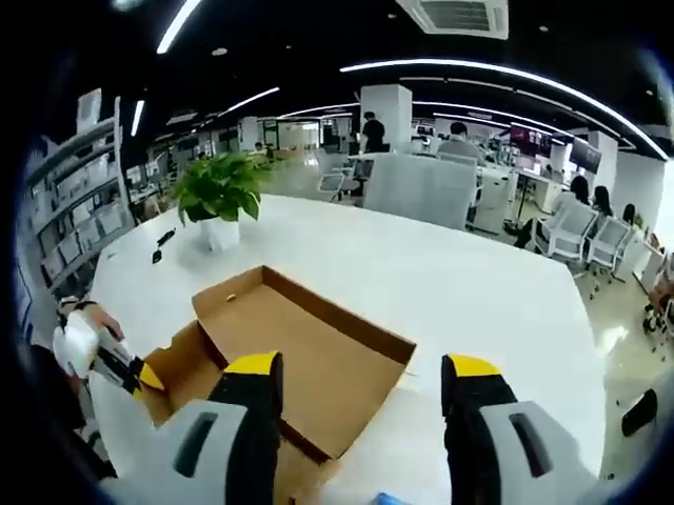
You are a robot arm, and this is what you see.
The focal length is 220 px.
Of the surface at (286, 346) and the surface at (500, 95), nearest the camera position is the surface at (286, 346).
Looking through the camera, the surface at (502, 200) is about 2251 mm away.
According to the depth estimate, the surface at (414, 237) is 717 mm from the camera.
